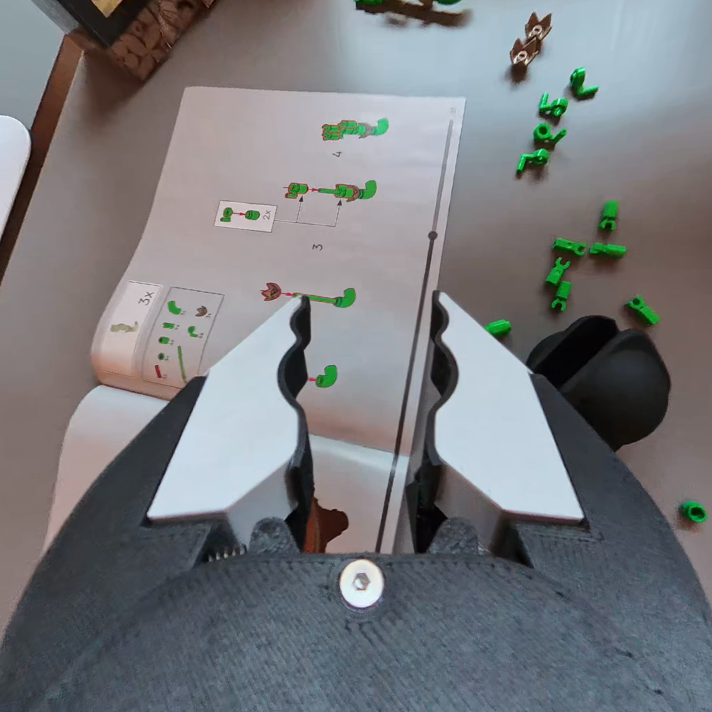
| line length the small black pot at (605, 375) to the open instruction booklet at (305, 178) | 178 mm. |
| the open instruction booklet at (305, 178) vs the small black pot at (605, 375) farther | The open instruction booklet. |
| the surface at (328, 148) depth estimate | 202 mm. |
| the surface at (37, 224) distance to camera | 234 mm. |
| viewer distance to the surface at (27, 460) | 216 mm. |
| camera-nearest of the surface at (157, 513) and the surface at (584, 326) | The surface at (157, 513). |
